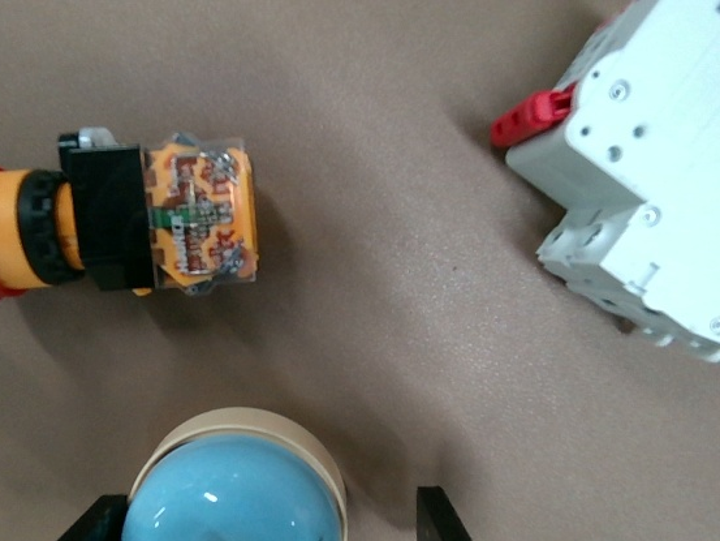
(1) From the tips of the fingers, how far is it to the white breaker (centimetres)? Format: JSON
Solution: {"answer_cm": 13.5}
